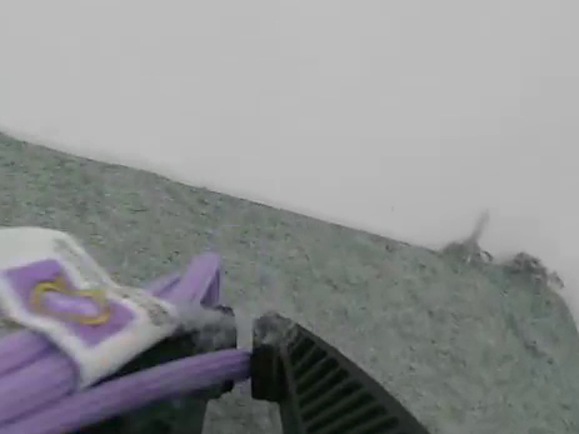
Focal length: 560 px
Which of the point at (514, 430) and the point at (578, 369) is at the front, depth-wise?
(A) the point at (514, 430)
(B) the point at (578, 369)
(A) the point at (514, 430)
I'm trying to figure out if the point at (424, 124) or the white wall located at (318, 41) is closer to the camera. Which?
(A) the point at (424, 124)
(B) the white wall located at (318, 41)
(B) the white wall located at (318, 41)
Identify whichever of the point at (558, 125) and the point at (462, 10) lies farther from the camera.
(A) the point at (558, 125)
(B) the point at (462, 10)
(A) the point at (558, 125)
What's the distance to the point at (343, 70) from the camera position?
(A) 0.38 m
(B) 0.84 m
(A) 0.38 m
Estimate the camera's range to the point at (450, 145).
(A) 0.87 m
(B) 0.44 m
(B) 0.44 m
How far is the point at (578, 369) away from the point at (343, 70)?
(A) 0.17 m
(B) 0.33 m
(B) 0.33 m
